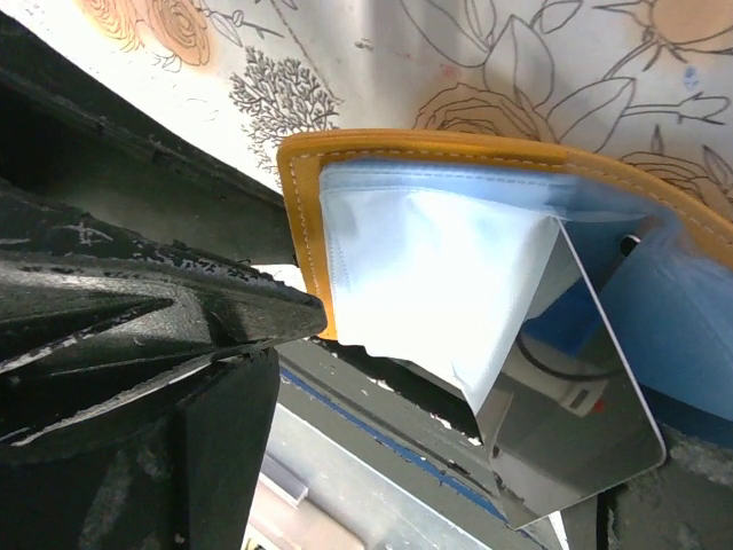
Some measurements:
Which is farther out, the surface at (456, 296) or the surface at (592, 527)?
surface at (456, 296)
Any idea how far the surface at (592, 527) is from the surface at (509, 345)? In inches, please.
1.6
in the picture how much farther away the surface at (246, 434) is than the surface at (201, 471)
In inches, please.
1.0
Tell me the distance between the camera and the surface at (569, 269). In inches, please.
3.7
